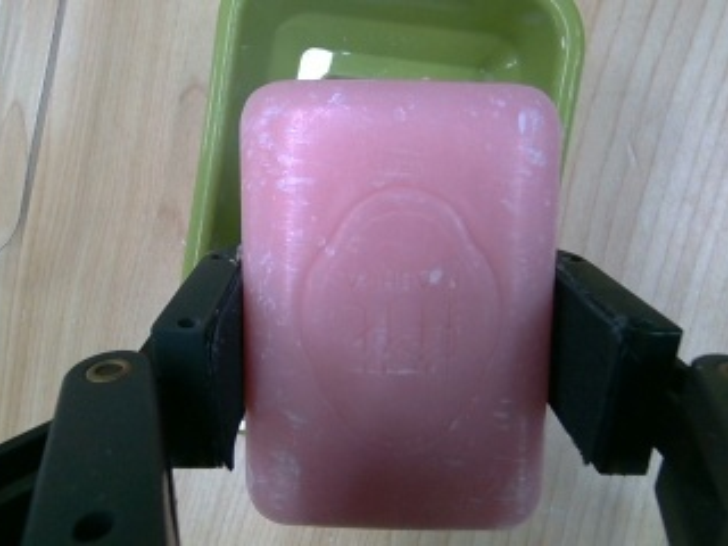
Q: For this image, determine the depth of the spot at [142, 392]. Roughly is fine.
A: Estimated at 6cm.
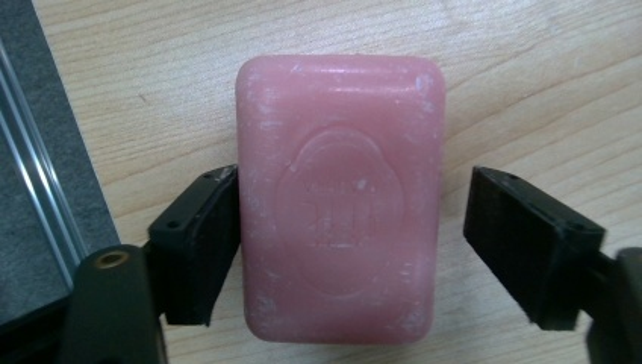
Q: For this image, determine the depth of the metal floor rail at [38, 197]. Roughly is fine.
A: Estimated at 82cm.
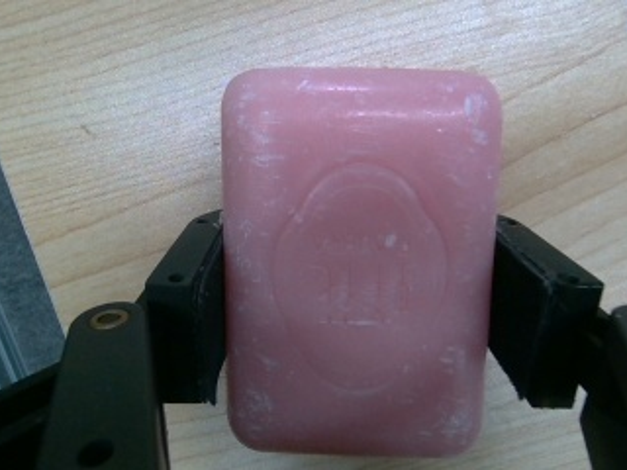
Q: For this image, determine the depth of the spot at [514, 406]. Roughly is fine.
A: Estimated at 11cm.
